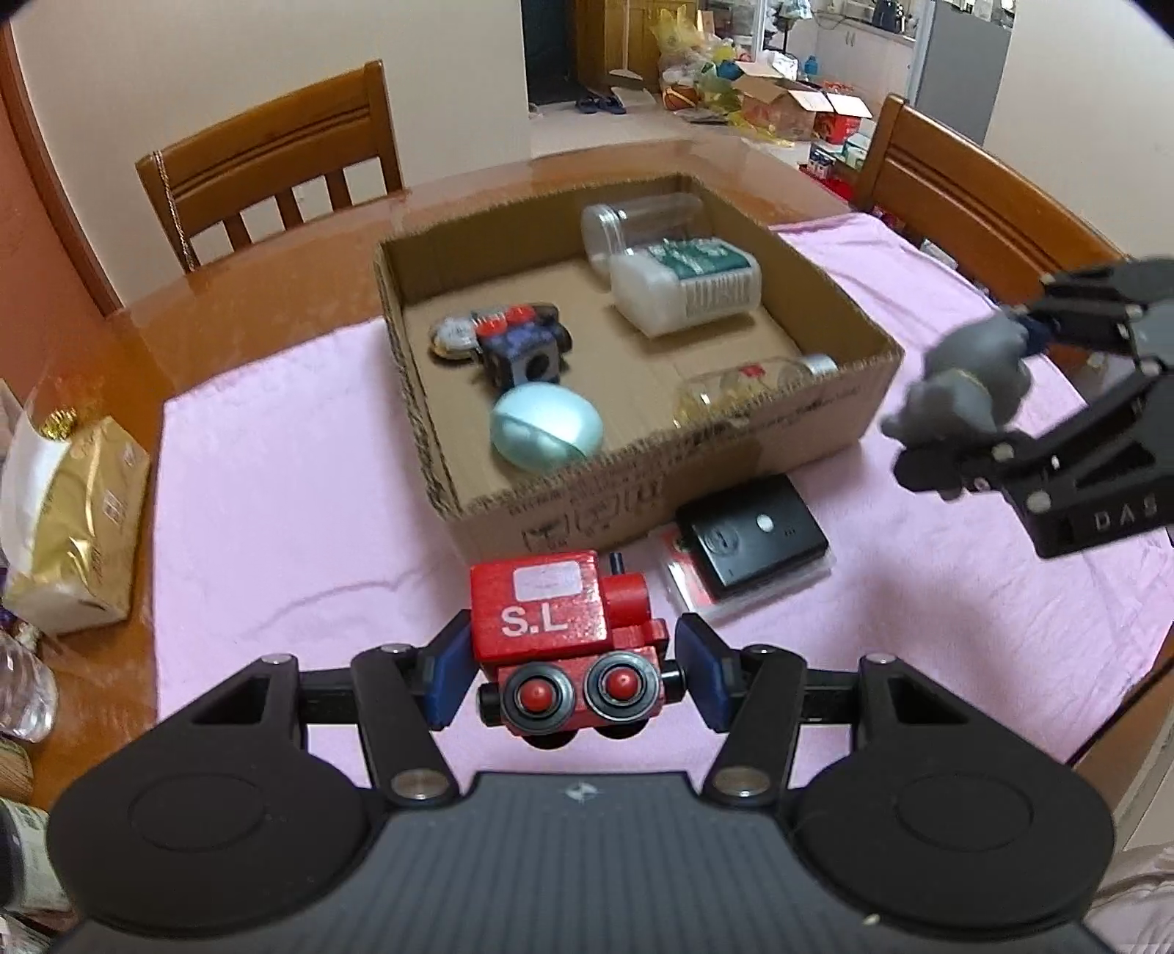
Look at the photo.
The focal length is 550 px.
To grasp the red toy train @ 569,643, the gripper must open about 49 millimetres.
The segment joining the cardboard box @ 519,249 and the white bottle @ 666,286 has a length of 138 millimetres.
The distance between the lens and the cardboard box @ 519,249 is 381 millimetres.
As for the white bottle @ 666,286 and the red toy train @ 569,643, the farther away is the white bottle.
